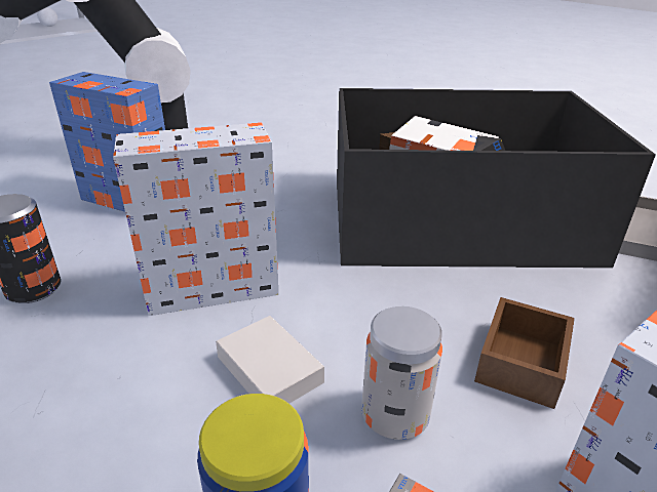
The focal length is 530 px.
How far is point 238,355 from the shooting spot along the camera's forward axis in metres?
0.548

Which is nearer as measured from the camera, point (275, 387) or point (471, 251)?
point (275, 387)

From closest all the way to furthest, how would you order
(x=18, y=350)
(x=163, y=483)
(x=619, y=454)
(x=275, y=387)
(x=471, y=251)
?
(x=619, y=454) < (x=163, y=483) < (x=275, y=387) < (x=18, y=350) < (x=471, y=251)

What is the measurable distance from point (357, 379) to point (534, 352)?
0.204 m

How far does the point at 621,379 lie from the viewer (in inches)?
14.27

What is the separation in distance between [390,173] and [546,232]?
0.230 meters

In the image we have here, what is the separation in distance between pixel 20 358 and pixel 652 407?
59.5 centimetres

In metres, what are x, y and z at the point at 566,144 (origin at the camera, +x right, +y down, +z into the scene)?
(0.390, -0.168, 0.867)

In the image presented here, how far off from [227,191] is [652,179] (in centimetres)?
81.9

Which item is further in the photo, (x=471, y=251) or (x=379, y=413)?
(x=471, y=251)

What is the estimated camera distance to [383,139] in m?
0.812

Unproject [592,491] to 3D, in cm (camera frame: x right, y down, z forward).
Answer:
(20.8, 19.4, 41.6)

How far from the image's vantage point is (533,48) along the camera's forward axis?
1871 millimetres

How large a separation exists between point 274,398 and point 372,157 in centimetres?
35.3

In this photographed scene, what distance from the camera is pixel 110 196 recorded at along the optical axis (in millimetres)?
842

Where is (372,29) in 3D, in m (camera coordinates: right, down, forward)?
(0.175, -0.872, 2.119)

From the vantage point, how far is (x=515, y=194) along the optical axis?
0.672 metres

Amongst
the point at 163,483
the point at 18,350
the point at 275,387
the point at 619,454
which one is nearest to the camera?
the point at 619,454

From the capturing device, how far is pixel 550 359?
0.581 metres

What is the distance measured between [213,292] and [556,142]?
24.98 inches

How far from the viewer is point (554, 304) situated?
666mm

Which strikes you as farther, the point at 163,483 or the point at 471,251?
the point at 471,251

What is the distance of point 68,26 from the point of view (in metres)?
2.027
